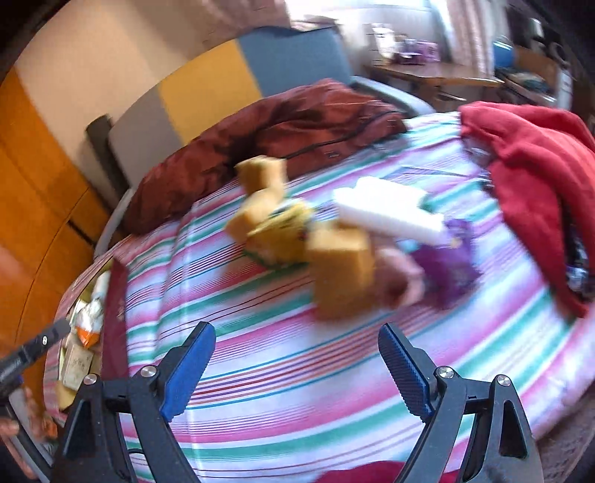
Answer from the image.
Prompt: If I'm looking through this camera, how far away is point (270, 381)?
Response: 192mm

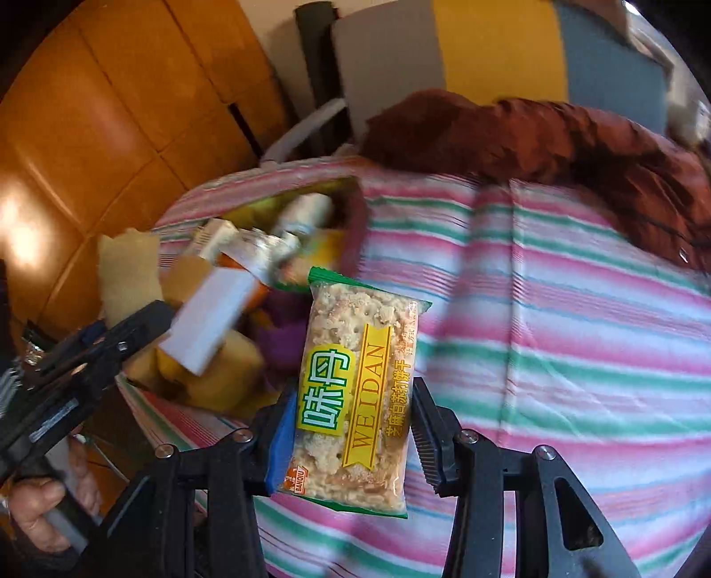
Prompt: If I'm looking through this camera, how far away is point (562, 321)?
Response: 189mm

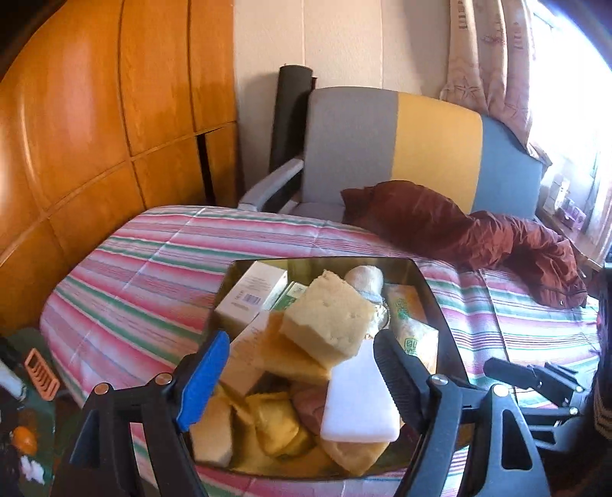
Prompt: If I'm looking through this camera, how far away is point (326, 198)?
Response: 988mm

